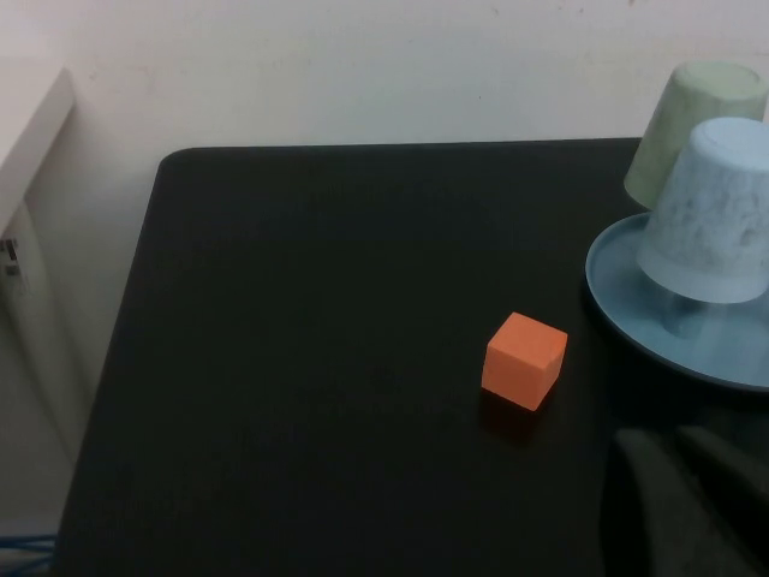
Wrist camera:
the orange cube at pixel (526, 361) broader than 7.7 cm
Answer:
no
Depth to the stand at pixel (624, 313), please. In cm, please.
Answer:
50.3 cm
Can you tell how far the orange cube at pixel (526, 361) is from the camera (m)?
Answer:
0.424 m
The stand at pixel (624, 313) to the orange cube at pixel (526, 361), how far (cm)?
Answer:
11.7 cm
